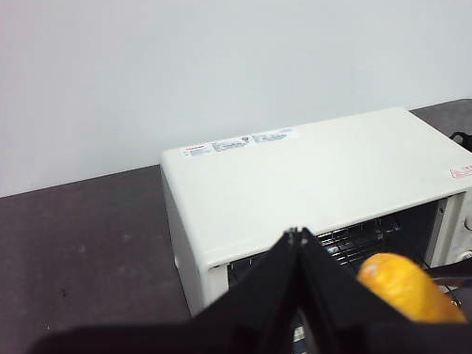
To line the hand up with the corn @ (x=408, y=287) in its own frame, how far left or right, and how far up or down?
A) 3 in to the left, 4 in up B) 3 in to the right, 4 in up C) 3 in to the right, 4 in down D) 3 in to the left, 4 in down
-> C)
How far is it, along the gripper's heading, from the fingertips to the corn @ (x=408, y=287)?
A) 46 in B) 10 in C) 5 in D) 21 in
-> C)
